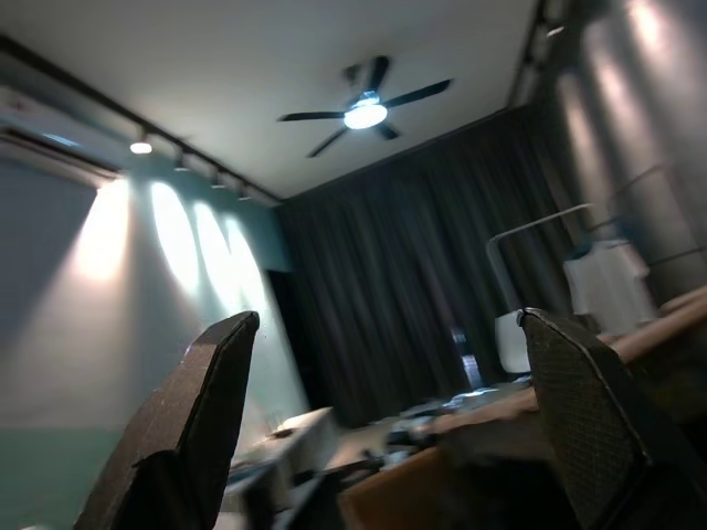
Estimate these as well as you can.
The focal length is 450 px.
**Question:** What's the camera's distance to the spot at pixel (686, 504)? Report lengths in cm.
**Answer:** 6.0 cm

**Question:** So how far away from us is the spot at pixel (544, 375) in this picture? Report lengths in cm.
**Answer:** 9.6 cm

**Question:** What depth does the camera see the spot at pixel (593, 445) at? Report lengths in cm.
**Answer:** 7.5 cm

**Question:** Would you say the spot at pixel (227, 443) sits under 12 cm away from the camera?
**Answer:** yes

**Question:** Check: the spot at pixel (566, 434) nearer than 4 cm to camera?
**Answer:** no

